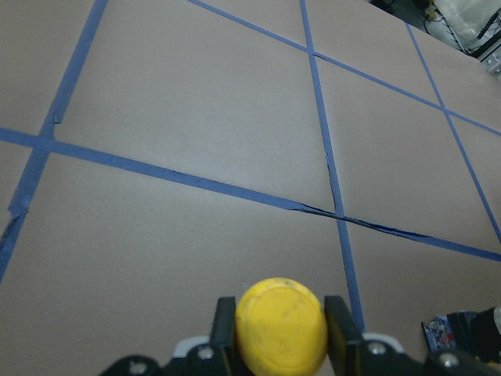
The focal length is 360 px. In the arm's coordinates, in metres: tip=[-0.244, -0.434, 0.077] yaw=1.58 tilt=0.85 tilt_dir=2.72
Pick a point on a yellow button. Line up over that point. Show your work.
Yellow button: pixel (281, 326)
Where the gripper would land: (278, 319)
Offset right in the picture ~ -0.011 m
Offset up in the picture ~ -0.010 m
Picture right, in the arm's axes = (cos(yaw), sin(yaw)) = (cos(1.58), sin(1.58)) = (-0.009, 1.000)
Picture up, in the arm's axes = (-sin(yaw), cos(yaw)) = (-1.000, -0.009)
Move = offset right * picture right + offset up * picture up = -0.011 * (-0.009, 1.000) + (-0.010) * (-1.000, -0.009) = (0.010, -0.011) m
New position = tip + move = (-0.244, -0.434) + (0.010, -0.011) = (-0.234, -0.445) m
Distance to move = sqrt(0.010**2 + (-0.011)**2) = 0.015 m
Lined up before moving (within 0.02 m)? 0.015 < 0.02, so yes
